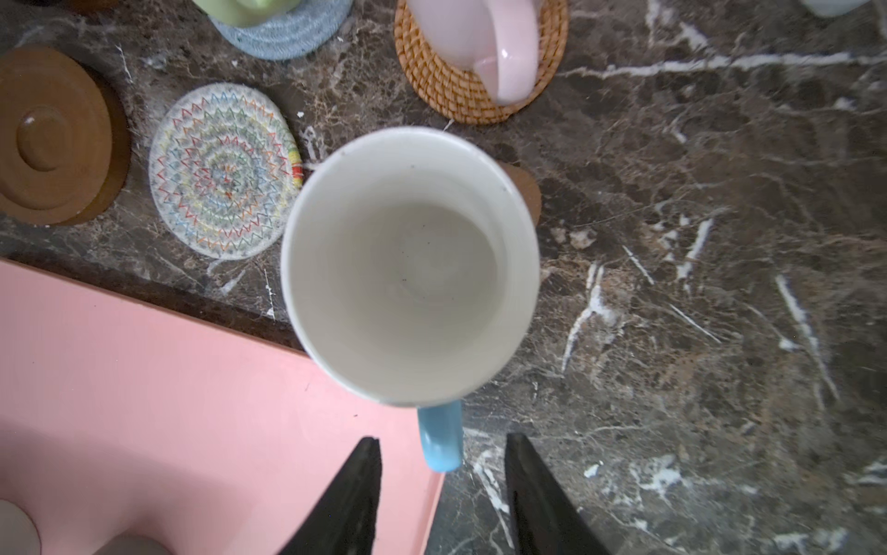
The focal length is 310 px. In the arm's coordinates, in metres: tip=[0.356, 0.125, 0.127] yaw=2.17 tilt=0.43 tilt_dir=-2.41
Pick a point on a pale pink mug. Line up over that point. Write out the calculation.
Pale pink mug: pixel (457, 35)
Going straight down, the gripper lands at: (446, 425)
Offset right in the picture ≈ 0.001 m
Offset up in the picture ≈ 0.154 m
Picture right, in the arm's axes = (cos(yaw), sin(yaw)) = (cos(2.17), sin(2.17)) = (-0.564, 0.826)
Picture up, in the arm's axes = (-sin(yaw), cos(yaw)) = (-0.826, -0.564)
Move = offset right · picture right + offset up · picture up = 0.001 · (-0.564, 0.826) + 0.154 · (-0.826, -0.564) = (-0.128, -0.086) m
Target = tip + move = (0.356, 0.125) + (-0.128, -0.086) = (0.228, 0.039) m
Length of the move = √((-0.128)² + (-0.086)²) = 0.154 m
Already lined up (within 0.02 m)? 0.154 ≥ 0.02, so no
